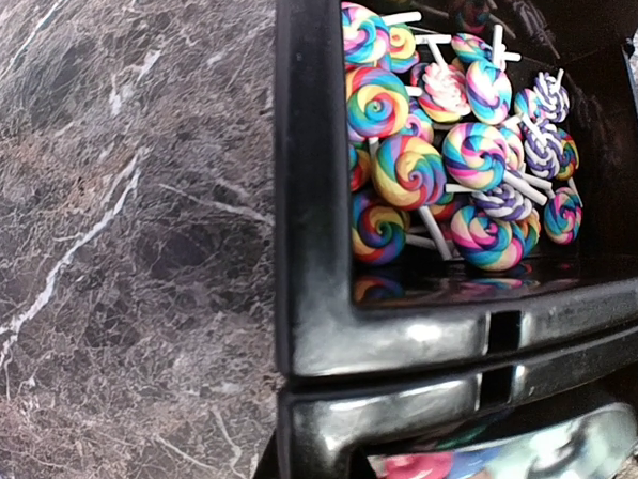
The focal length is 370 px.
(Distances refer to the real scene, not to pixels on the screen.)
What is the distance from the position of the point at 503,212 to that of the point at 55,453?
1.005ft

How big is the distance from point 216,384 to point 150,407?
0.046 meters

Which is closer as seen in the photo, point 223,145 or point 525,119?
point 525,119

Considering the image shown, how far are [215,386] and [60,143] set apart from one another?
17.0 cm

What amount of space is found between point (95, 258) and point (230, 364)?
9.5 cm

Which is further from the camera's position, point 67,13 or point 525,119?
point 67,13

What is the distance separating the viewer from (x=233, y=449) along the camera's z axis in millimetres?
169

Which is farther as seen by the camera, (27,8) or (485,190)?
(27,8)

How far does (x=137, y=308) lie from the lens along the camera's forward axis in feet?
0.570

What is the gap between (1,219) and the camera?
0.605 feet

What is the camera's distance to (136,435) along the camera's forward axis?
174 mm

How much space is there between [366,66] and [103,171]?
5.88 inches

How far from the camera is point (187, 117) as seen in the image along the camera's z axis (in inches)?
6.77

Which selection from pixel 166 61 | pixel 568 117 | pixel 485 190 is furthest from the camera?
pixel 166 61

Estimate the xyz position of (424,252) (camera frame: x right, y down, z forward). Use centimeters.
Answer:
(4.0, 0.5, 13.4)

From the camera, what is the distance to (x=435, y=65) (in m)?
0.132

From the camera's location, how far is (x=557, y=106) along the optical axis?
14.1 cm

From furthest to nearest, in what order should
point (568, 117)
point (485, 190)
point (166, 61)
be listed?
point (166, 61)
point (568, 117)
point (485, 190)

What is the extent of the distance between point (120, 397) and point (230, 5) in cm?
22.9

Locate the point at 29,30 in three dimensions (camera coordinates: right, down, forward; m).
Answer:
(-0.218, -0.160, 0.185)

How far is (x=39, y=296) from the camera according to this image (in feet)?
0.592

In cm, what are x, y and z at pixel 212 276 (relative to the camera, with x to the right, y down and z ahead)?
(-5.1, 1.8, 17.0)

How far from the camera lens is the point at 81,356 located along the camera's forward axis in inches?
6.98
